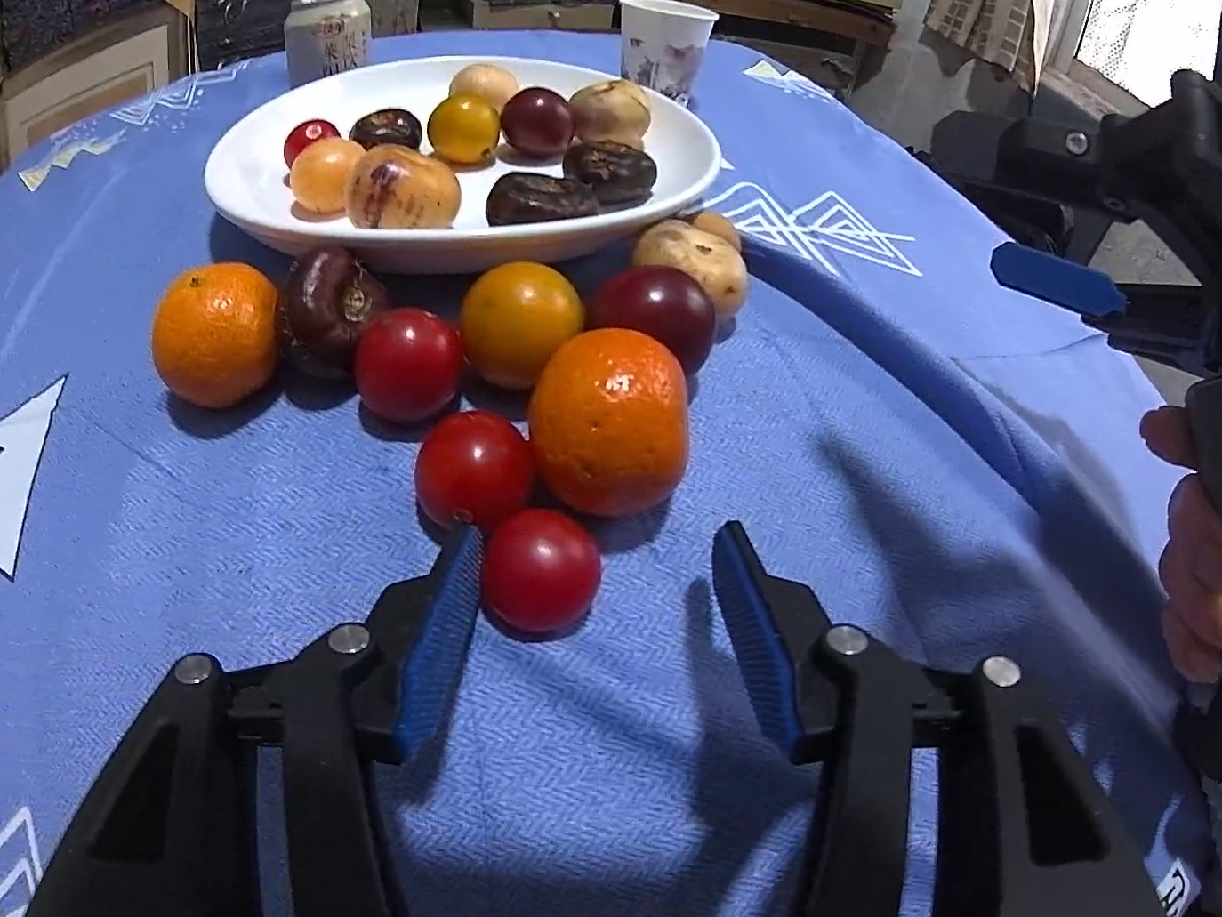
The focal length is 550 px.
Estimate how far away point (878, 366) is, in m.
0.204
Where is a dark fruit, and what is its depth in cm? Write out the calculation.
Pixel: (660, 301)
Endpoints: (601, 283), (714, 336)
Size in pixels = √((714 - 601)² + (336 - 283)²) = 125 px
Physical size ≈ 3.8 cm
Depth = focal length × physical size / size in pixels = 550 × 3.8 / 125 = 16.7 cm
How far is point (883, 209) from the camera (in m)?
0.309
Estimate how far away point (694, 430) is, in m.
0.170
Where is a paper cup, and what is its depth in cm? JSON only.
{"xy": [665, 33], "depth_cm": 31.6}
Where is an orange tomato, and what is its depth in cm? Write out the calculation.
Pixel: (522, 309)
Endpoints: (474, 367), (558, 271)
Size in pixels = √((558 - 474)² + (367 - 271)²) = 128 px
Physical size ≈ 3.7 cm
Depth = focal length × physical size / size in pixels = 550 × 3.7 / 128 = 15.9 cm
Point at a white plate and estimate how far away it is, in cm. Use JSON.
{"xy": [245, 177], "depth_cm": 20.7}
